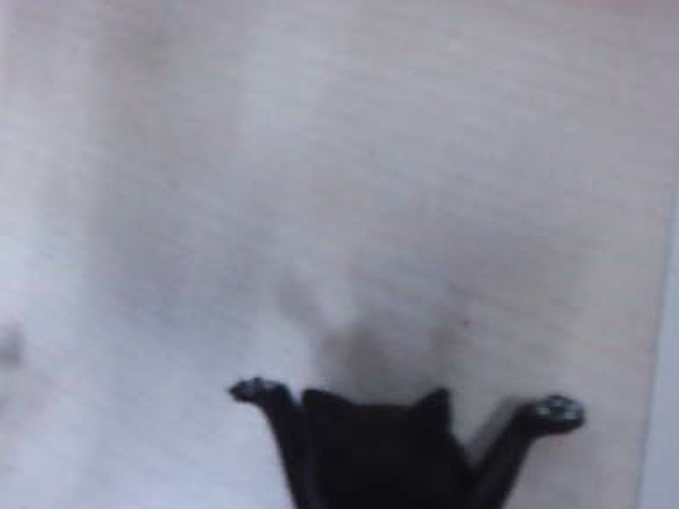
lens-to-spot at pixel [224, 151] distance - 10.5 centimetres
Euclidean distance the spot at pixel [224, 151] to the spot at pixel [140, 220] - 1.7 centimetres
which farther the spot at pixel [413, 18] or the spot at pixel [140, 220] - the spot at pixel [140, 220]
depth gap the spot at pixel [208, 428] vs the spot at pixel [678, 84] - 3.1 centimetres
